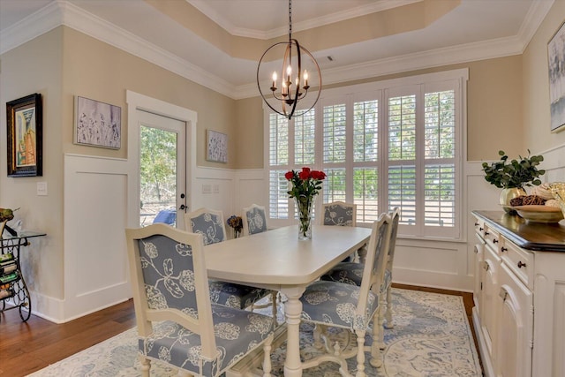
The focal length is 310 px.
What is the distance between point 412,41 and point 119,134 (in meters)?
3.23

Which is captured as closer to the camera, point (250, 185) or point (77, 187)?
point (77, 187)

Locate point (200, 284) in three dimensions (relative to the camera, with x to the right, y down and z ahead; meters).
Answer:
(-0.32, 0.38, 1.20)

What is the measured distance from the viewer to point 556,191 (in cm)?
137

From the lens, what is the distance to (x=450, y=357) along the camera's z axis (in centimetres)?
208

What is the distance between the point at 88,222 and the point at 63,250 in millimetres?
304

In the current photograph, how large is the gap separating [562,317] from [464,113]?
9.52 ft

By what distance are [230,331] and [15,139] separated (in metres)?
3.12

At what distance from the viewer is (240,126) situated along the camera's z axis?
4.84 meters

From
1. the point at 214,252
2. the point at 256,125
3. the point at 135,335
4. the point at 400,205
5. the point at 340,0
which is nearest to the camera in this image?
the point at 214,252

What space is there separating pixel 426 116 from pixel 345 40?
1278mm

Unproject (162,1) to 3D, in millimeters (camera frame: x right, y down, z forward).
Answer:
(-1087, -1701, 2799)

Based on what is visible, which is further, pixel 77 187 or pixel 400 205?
pixel 400 205

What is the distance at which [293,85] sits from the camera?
4152 mm

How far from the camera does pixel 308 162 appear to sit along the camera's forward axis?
4.27 m

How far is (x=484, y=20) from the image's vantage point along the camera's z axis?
2.92m

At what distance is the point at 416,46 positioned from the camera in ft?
11.3

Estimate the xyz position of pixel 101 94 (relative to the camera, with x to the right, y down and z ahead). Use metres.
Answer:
(-1.73, -0.90, 2.94)

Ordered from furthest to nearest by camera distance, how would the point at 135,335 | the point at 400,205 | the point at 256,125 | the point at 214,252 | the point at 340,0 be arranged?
the point at 256,125, the point at 400,205, the point at 340,0, the point at 135,335, the point at 214,252

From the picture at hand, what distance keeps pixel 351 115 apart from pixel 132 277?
3.31 m

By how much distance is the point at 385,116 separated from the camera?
12.4ft

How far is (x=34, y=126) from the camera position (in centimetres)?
284

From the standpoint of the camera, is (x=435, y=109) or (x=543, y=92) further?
(x=435, y=109)
